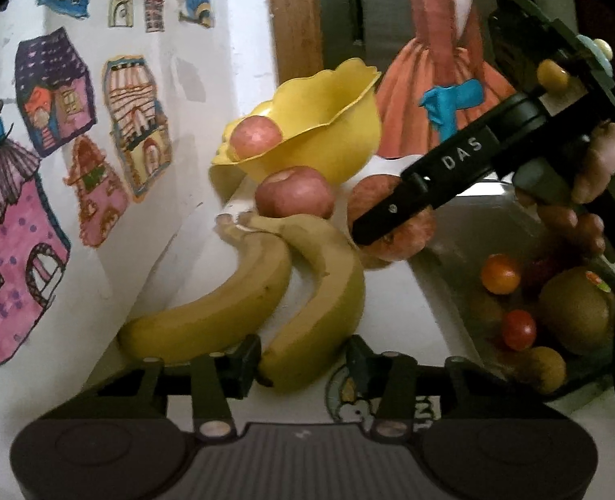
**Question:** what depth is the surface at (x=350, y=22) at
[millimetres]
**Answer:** 543

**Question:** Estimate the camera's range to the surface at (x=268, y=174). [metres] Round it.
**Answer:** 0.30

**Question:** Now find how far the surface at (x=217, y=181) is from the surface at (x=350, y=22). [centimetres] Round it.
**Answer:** 53

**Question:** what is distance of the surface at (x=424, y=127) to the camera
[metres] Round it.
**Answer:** 0.73

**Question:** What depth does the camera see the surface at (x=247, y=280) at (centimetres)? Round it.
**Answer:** 18

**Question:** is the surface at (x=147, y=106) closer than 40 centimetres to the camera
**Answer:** Yes

